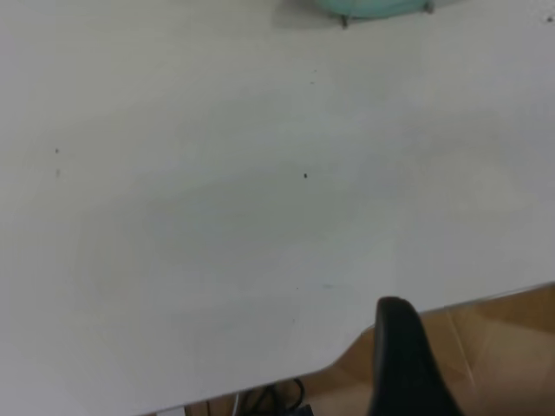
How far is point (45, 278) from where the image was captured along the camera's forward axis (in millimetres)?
383

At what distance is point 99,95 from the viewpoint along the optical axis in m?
0.445

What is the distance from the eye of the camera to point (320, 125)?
43.6cm

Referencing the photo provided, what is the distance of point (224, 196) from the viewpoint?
0.409 meters

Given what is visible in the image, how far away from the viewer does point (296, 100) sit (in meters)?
0.445

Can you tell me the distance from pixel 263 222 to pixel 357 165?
8.8 cm

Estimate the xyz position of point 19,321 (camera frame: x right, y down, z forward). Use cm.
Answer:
(-18.2, 7.5, 37.0)

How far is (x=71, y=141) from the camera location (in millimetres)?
428

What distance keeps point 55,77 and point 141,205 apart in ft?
0.470

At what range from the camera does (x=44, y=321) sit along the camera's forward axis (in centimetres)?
37.0

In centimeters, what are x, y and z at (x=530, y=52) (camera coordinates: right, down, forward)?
(21.4, -14.1, 46.7)

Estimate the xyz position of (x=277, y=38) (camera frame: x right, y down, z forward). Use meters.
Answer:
(-0.005, -0.155, 0.471)

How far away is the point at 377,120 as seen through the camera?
43.8 cm

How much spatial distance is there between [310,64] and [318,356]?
24.8 centimetres

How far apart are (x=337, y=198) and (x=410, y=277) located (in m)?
0.080

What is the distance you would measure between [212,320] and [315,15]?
0.947 ft

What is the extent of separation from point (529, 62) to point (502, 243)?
0.175 meters

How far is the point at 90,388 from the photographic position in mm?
351
